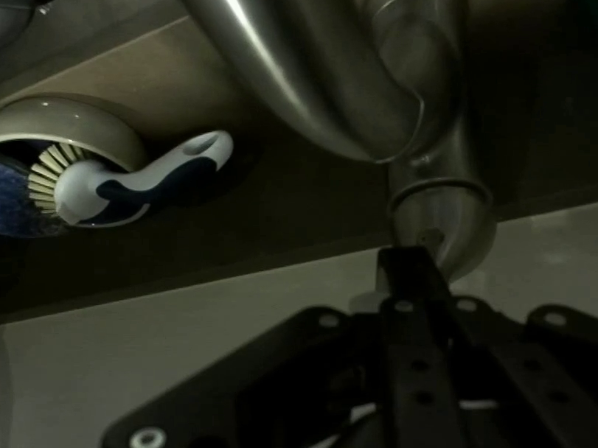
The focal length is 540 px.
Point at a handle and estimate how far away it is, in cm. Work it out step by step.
Location: (186, 167)
Opposite edges: (105, 199), (232, 149)
Apparent size = √((232 − 105)² + (199 − 149)²) = 136 px
Actual size ≈ 10.1 cm
Distance = focal length × actual size ÷ apparent size = 540 × 10.1 ÷ 136 = 40.1 cm
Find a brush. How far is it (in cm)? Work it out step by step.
Location: (95, 197)
Opposite edges: (27, 189), (213, 175)
Apparent size = √((213 − 27)² + (189 − 175)²) = 187 px
Actual size ≈ 13.8 cm
Distance = focal length × actual size ÷ apparent size = 540 × 13.8 ÷ 187 = 39.9 cm
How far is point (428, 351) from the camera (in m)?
0.103
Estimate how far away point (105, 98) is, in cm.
39.2
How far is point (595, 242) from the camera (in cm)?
31.9
